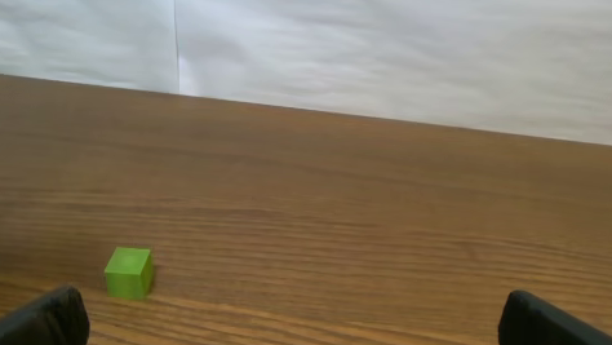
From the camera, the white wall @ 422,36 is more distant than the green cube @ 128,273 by twenty-seven centimetres.
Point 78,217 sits thirty-eight centimetres from the camera.
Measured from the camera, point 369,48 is fifty-eight centimetres away.
